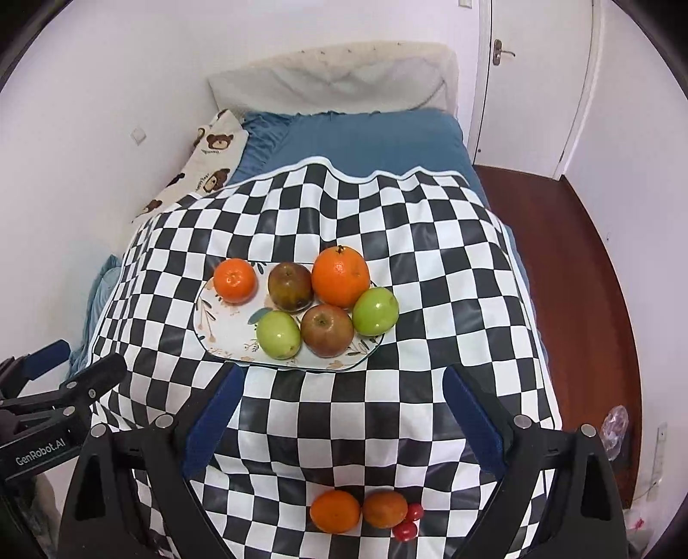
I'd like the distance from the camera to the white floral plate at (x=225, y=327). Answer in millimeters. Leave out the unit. 349
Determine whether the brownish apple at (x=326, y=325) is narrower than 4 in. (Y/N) Y
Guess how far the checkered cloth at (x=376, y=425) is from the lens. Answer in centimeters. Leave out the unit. 25.5
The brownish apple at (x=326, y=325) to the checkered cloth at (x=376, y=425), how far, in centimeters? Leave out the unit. 12.4
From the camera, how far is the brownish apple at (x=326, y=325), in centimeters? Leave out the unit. 29.1
